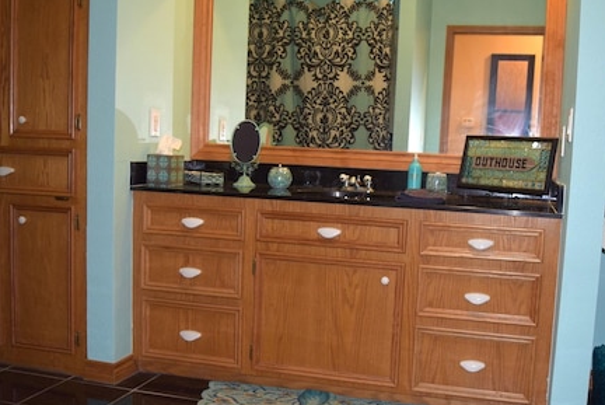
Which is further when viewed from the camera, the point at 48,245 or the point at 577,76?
the point at 48,245

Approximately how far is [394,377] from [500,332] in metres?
0.47

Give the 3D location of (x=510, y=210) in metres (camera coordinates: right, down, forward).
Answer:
(0.80, 0.03, 2.67)

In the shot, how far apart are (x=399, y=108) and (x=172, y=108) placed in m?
1.09

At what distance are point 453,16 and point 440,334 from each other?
1.49m

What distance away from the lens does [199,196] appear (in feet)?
10.2

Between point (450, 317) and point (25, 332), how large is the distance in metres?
1.88

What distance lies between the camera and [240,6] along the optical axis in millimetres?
3624

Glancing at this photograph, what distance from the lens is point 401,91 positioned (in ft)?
11.2

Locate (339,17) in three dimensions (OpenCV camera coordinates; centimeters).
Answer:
(18, -90, 350)

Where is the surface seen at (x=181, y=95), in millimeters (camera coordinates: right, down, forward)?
(-590, -520, 3555)

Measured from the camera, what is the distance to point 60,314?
3.19 meters

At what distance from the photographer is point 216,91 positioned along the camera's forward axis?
3632 mm

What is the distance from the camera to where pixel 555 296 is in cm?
266

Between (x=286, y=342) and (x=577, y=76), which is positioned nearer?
(x=577, y=76)

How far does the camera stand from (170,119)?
11.4ft

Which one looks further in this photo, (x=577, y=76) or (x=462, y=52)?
(x=462, y=52)

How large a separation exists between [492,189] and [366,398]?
1064 mm

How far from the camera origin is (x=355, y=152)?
342cm

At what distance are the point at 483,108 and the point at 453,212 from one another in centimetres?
70

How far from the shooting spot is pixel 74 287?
3152mm
